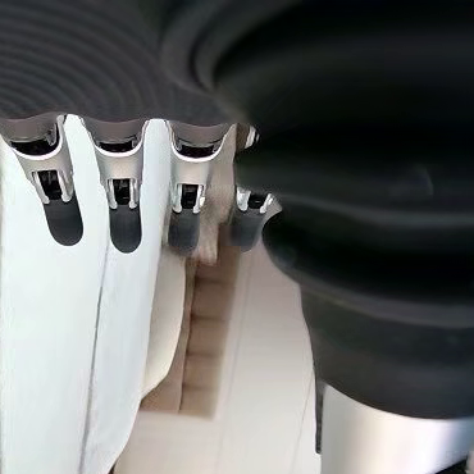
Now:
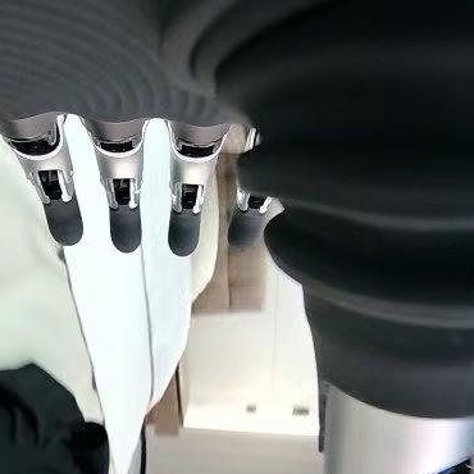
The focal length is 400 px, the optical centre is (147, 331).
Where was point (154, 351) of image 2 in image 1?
[87, 449]
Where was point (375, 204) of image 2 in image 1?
on the gripper
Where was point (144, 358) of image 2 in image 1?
[72, 458]
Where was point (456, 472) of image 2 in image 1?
on the gripper
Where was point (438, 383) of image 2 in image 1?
on the gripper
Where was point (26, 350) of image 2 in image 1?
out of view
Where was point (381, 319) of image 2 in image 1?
on the gripper
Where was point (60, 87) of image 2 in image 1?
on the gripper
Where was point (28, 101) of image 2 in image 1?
on the gripper
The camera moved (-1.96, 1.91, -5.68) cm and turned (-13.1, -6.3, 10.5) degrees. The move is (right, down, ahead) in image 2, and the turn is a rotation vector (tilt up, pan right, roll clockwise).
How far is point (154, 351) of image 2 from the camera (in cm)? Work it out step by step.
In image 1: (87, 449)
Lens distortion: small
Corrected for the turn = (87, 449) rotated by (13.1, 6.3, -10.5) degrees = (146, 359)
Parallax in x = 146 - 154 = -8 px, too small to triangulate
Depth ≈ 100.1 cm
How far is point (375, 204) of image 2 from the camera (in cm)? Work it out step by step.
In image 1: it moves with the camera, so can't triangulate
Depth ≈ 5.2 cm
